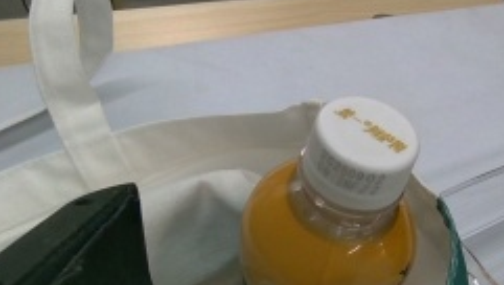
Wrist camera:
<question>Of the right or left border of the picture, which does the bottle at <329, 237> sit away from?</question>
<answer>Left</answer>
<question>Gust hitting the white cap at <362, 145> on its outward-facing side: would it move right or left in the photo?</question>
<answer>Left</answer>
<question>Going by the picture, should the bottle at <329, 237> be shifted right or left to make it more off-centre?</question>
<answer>Right</answer>
